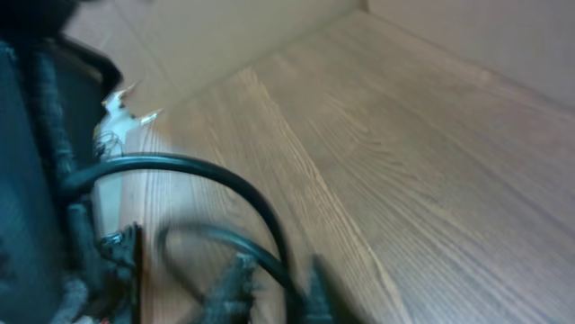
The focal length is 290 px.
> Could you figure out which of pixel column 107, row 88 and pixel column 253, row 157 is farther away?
I think pixel column 253, row 157.
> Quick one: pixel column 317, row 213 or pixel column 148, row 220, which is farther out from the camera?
Pixel column 148, row 220 is farther.
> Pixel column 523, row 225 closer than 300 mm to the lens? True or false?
False
